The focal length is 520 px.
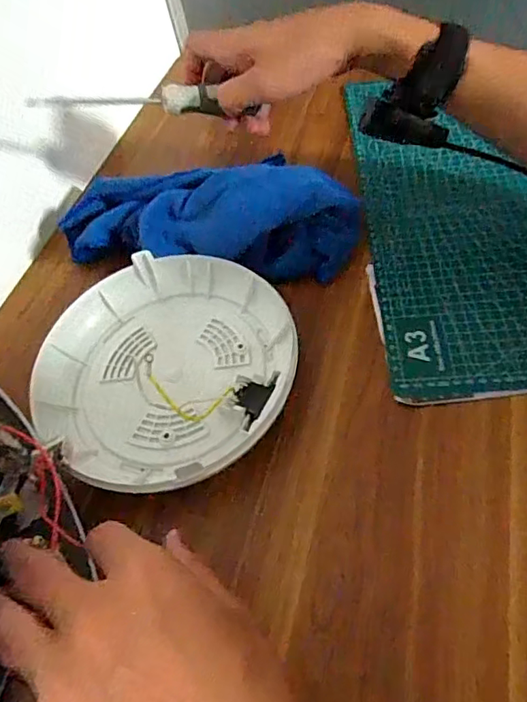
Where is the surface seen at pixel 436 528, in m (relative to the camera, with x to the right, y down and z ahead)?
(0.118, 0.119, 0.357)

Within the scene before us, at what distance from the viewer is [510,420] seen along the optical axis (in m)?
0.386

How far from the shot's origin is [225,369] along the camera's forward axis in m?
0.433

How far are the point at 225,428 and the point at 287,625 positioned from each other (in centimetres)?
13.7

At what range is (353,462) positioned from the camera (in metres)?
0.386

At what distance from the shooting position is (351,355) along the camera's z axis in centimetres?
42.6

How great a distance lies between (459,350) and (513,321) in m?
0.055

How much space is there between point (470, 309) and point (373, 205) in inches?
6.10

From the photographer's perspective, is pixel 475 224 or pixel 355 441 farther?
pixel 475 224

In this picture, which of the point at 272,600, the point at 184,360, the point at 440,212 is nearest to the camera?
the point at 272,600

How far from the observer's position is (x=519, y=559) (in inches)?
13.67

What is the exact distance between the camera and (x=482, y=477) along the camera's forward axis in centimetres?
37.2

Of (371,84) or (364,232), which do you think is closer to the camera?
(371,84)

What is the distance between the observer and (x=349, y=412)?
40.4 centimetres

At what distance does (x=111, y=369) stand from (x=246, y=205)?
185mm

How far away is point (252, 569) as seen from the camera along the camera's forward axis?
1.170 feet

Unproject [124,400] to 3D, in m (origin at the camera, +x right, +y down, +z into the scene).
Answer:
(-0.111, 0.039, 0.433)

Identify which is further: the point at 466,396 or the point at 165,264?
the point at 165,264

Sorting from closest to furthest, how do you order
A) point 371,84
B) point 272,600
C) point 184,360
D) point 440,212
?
point 272,600 → point 371,84 → point 184,360 → point 440,212

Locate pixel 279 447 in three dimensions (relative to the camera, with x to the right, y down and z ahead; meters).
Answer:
(0.013, 0.072, 0.401)

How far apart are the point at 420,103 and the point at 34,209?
1.347ft

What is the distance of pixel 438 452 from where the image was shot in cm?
38.1

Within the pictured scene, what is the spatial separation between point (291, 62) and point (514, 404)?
30.6cm
